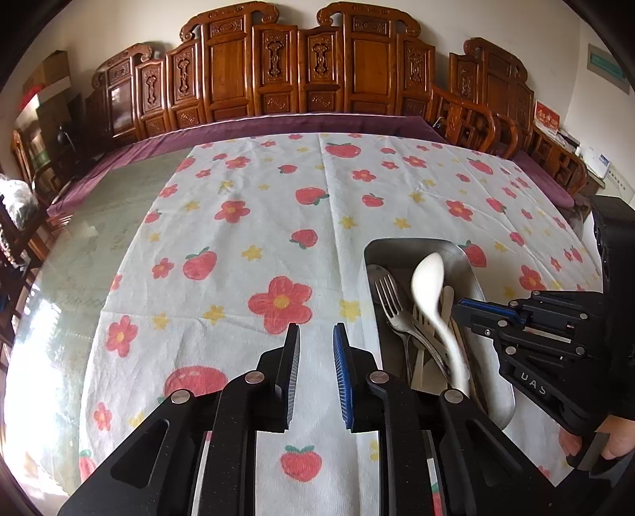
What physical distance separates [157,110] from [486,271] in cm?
155.3

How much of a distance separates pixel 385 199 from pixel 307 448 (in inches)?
14.18

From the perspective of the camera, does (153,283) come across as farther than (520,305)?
Yes

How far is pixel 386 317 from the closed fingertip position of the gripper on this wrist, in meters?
0.117

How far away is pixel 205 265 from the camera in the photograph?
292 millimetres

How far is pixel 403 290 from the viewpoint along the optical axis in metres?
0.268

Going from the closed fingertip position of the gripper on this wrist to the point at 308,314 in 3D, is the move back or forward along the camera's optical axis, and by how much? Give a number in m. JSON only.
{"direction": "forward", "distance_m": 0.123}

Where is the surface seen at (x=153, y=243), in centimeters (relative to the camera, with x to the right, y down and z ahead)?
(-25.5, -4.1, 31.8)

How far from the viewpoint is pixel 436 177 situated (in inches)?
17.13

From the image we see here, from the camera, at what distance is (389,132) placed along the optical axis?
2.780 ft

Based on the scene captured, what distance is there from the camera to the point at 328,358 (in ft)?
0.735

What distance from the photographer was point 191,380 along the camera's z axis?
0.204 metres

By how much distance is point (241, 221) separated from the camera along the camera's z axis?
0.342 metres

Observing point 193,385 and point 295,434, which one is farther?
point 193,385

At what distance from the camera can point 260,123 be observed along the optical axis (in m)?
0.910

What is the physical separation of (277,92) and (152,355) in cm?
120.5

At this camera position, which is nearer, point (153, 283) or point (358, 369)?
point (358, 369)

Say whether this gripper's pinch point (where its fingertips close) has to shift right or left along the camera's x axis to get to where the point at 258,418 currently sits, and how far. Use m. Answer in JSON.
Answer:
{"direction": "left", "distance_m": 0.019}

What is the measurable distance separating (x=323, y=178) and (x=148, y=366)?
0.392 metres

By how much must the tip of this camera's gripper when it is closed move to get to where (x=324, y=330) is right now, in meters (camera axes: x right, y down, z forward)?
(0.007, 0.026, 0.112)

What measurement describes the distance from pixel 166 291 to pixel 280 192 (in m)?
0.234

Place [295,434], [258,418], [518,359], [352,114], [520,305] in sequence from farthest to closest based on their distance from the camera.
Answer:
[352,114] > [295,434] > [520,305] > [518,359] > [258,418]

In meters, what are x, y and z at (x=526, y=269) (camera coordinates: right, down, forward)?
(0.344, -0.001, 0.292)

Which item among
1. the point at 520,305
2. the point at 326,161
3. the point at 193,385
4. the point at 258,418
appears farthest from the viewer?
the point at 326,161

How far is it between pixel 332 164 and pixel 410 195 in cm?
16.4

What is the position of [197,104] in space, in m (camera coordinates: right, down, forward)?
(-0.621, -0.854, 0.936)

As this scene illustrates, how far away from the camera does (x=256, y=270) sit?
0.288 metres
